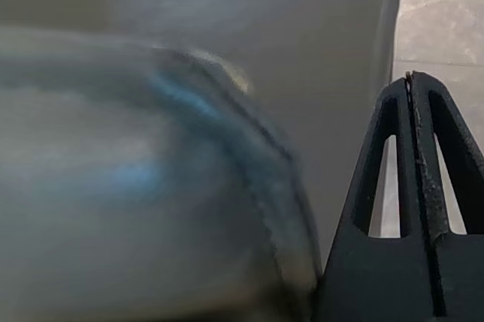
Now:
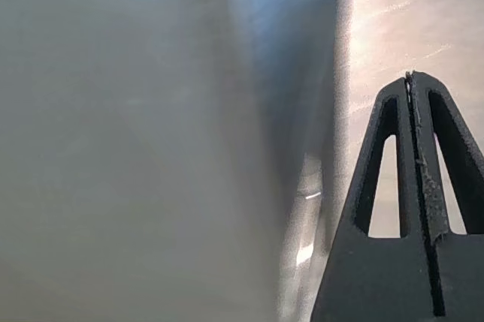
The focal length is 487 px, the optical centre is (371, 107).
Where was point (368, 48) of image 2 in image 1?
out of view
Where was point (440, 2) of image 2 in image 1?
out of view
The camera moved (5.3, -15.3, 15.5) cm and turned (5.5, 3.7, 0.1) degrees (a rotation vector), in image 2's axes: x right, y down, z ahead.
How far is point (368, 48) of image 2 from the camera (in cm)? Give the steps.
Match in image 1: out of view, so can't triangulate
Estimated depth ~ 154.1 cm
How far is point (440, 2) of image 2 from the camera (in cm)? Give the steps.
Match in image 1: out of view, so can't triangulate
Estimated depth ~ 180.5 cm
